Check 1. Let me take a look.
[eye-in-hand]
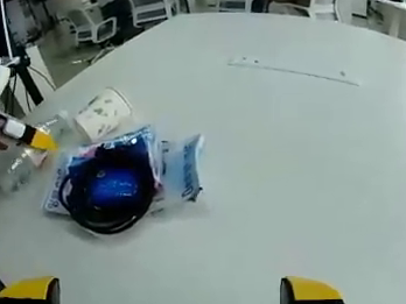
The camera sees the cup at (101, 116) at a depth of 13.6 in.
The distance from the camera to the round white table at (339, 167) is 10.9 in.
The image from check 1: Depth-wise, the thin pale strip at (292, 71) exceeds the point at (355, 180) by 8.5 in.
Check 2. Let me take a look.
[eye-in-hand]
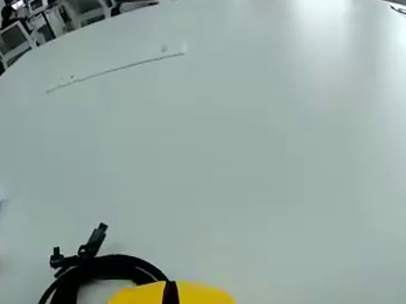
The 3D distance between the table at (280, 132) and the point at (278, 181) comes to 2.4 in.
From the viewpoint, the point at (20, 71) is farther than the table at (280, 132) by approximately 15.6 in.
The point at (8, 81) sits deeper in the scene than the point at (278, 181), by 15.7 in.
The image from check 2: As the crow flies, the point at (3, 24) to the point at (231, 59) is 124.2 in.
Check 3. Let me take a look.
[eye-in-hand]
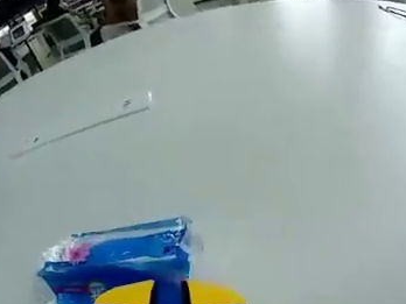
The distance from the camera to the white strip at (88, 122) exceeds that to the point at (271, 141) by 4.5 in.
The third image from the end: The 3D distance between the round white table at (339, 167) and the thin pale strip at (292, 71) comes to 10.6 in.
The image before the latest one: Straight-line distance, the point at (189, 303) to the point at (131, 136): 8.4 in.
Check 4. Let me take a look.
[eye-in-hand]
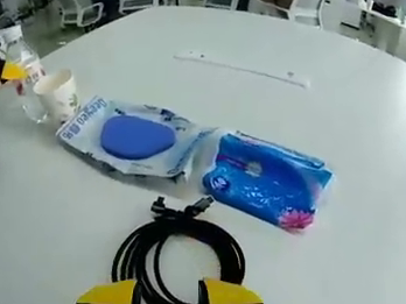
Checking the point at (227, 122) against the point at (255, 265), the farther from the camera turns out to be the point at (227, 122).
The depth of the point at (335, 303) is 6.7 in.
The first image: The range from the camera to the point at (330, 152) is 11.6 in.
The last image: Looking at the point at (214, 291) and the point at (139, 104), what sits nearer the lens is the point at (214, 291).
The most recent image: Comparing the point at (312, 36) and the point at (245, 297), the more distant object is the point at (312, 36).
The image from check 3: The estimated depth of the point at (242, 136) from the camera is 11.0 in.
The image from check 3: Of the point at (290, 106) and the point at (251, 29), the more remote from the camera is the point at (251, 29).
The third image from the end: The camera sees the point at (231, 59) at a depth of 14.4 in.
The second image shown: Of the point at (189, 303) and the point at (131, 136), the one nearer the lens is the point at (189, 303).
